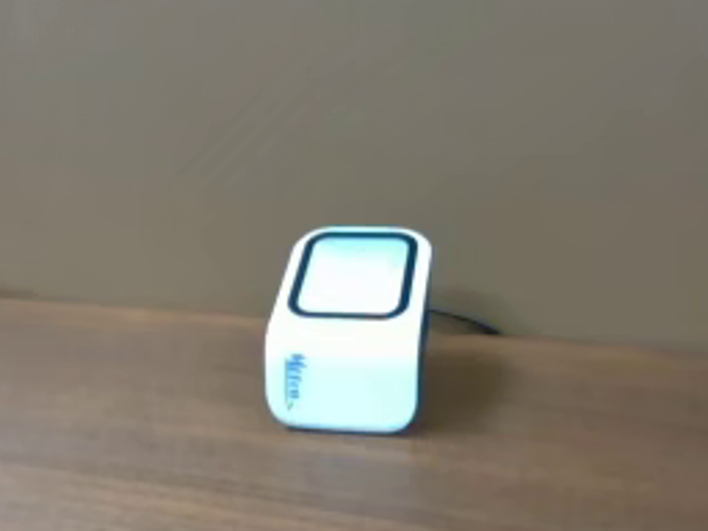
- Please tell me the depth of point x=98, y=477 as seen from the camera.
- 48.5 centimetres.
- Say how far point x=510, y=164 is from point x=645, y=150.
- 8.5 centimetres.
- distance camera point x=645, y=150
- 57.9 centimetres.
